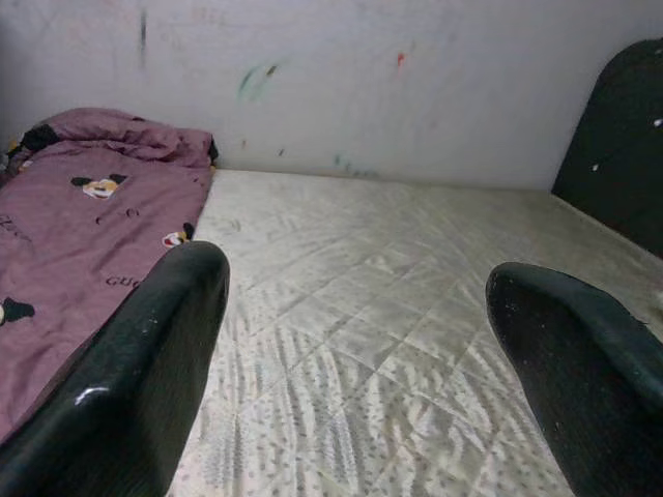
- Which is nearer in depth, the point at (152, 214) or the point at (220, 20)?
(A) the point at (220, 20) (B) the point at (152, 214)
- (B) the point at (152, 214)
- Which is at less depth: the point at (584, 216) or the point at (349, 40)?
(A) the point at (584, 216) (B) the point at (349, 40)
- (B) the point at (349, 40)
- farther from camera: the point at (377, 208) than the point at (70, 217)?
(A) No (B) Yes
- (B) Yes
